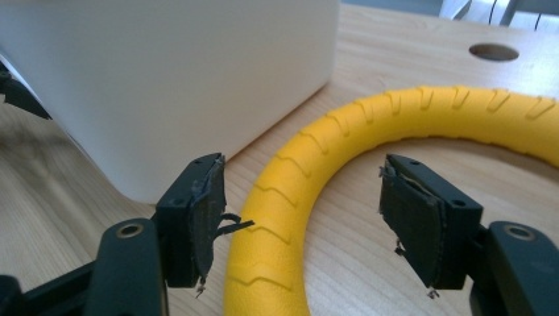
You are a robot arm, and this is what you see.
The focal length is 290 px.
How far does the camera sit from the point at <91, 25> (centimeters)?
About 12.7 cm from the camera.
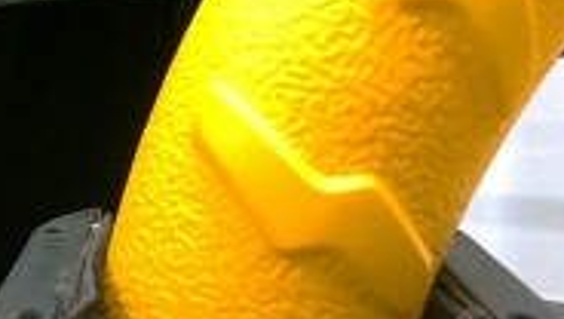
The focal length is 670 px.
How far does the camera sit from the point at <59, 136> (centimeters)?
About 116.8 cm from the camera.
